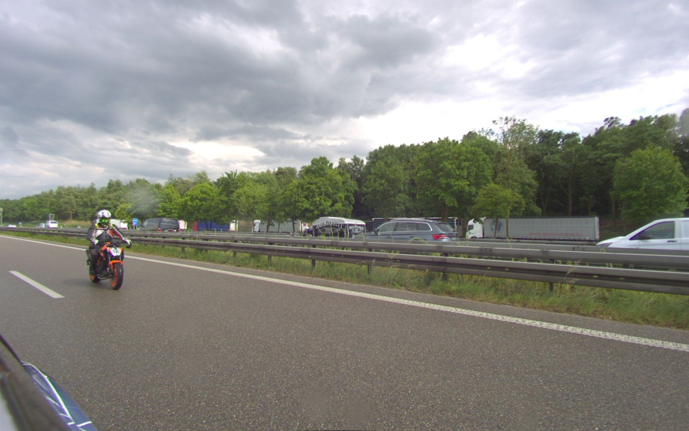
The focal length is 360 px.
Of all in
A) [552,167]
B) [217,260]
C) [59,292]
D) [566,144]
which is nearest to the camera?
[59,292]

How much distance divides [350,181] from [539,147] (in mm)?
35295

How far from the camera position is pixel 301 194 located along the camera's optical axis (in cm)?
5094

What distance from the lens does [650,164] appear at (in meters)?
28.3

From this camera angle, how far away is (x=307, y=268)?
9.60 m

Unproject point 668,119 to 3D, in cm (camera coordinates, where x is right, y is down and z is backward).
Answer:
(4747, -1335, -5161)

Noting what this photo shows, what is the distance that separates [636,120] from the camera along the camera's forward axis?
54.5 m

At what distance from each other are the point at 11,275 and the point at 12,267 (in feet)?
7.10

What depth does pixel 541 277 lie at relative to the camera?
6.13 meters

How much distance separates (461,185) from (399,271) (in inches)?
1171

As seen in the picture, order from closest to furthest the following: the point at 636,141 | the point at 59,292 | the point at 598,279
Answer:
the point at 598,279 → the point at 59,292 → the point at 636,141

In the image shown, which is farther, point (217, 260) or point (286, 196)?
point (286, 196)

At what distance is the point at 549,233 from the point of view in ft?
154

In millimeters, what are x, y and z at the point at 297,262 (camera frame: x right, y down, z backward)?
(-1241, 1405, -10693)

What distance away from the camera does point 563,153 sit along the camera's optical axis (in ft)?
195

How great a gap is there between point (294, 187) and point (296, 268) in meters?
42.8

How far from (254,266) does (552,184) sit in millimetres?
72756

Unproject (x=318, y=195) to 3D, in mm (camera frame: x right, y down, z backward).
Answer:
(-2906, -2639, -51136)

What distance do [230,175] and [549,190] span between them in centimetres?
6103

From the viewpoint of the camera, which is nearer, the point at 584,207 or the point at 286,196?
the point at 286,196

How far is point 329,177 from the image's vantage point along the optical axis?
5088 centimetres

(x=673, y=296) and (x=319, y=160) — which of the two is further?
(x=319, y=160)

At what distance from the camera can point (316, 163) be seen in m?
54.2
